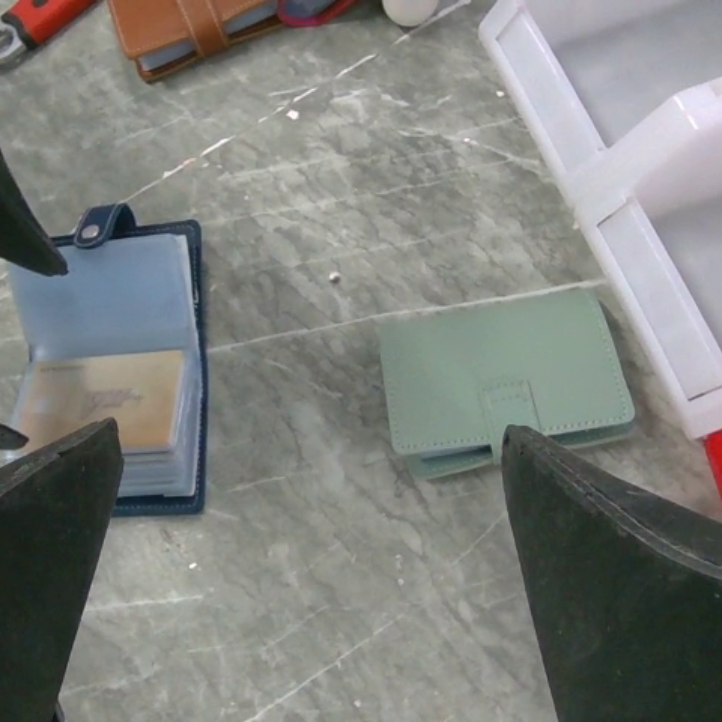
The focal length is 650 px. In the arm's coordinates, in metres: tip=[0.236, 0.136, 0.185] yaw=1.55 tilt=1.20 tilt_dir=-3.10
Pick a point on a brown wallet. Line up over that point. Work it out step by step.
Brown wallet: pixel (172, 30)
Spot straight below the gripper: (384, 512)
Error right in the image ≈ -0.120 m
Error up in the image ≈ 0.286 m
Image right, in the arm's axes = (cos(yaw), sin(yaw)) = (cos(1.55), sin(1.55)) = (0.021, 1.000)
Image up, in the arm's axes = (-sin(yaw), cos(yaw)) = (-1.000, 0.021)
Move = error right × image right + error up × image up = -0.120 × (0.021, 1.000) + 0.286 × (-1.000, 0.021) = (-0.289, -0.114) m
Goal = tip + move = (0.236, 0.136) + (-0.289, -0.114) = (-0.053, 0.022) m
Length of the move = √((-0.289)² + (-0.114)²) = 0.311 m
Lined up before moving (within 0.02 m)? 0.311 ≥ 0.02, so no
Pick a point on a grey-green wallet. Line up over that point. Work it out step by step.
Grey-green wallet: pixel (500, 364)
Spot straight below the gripper: (384, 512)
Error right in the image ≈ 0.057 m
Error up in the image ≈ 0.062 m
Image right, in the arm's axes = (cos(yaw), sin(yaw)) = (cos(1.55), sin(1.55)) = (0.021, 1.000)
Image up, in the arm's axes = (-sin(yaw), cos(yaw)) = (-1.000, 0.021)
Move = error right × image right + error up × image up = 0.057 × (0.021, 1.000) + 0.062 × (-1.000, 0.021) = (-0.061, 0.058) m
Goal = tip + move = (0.236, 0.136) + (-0.061, 0.058) = (0.175, 0.194) m
Length of the move = √((-0.061)² + 0.058²) = 0.084 m
Lined up before moving (within 0.02 m)? 0.084 ≥ 0.02, so no
